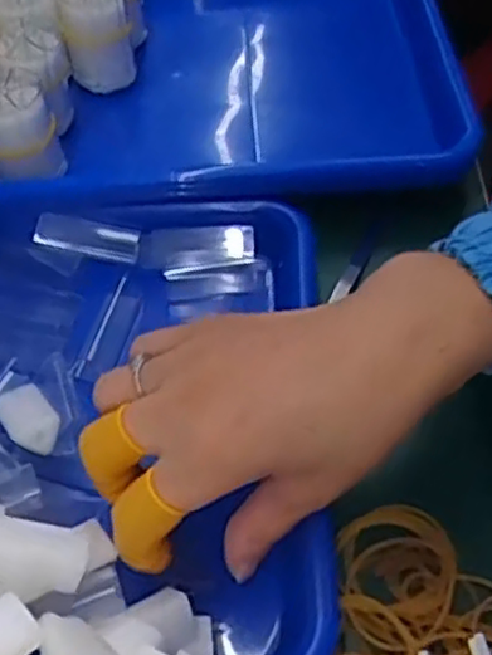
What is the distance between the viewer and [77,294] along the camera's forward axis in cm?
44.0

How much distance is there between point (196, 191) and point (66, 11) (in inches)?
5.76

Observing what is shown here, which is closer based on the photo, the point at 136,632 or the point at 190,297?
the point at 136,632

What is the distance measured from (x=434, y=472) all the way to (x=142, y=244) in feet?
0.649

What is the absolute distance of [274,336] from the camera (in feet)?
0.989

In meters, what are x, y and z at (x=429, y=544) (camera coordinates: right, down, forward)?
(0.076, 0.090, 0.347)

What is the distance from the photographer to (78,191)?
443 mm

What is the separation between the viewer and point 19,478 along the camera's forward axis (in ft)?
1.104

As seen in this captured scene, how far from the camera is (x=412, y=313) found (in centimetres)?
29.4

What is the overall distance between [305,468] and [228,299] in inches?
6.41

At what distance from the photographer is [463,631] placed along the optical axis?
0.321 m

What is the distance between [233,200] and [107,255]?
2.91 inches

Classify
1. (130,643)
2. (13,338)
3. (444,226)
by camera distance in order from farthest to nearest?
(444,226) > (13,338) > (130,643)

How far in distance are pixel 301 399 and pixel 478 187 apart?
0.814ft

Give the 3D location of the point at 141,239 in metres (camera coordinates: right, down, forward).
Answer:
(-0.056, -0.048, 0.442)

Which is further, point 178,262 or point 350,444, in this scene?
point 178,262

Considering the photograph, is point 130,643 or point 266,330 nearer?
point 130,643

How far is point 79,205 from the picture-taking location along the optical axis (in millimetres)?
445

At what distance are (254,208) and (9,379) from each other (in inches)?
6.01

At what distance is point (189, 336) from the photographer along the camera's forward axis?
0.320m

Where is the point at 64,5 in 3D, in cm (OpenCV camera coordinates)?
(-10.8, -19.2, 48.4)

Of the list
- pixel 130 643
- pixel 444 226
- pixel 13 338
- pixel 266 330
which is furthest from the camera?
pixel 444 226

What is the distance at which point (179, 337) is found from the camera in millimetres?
325
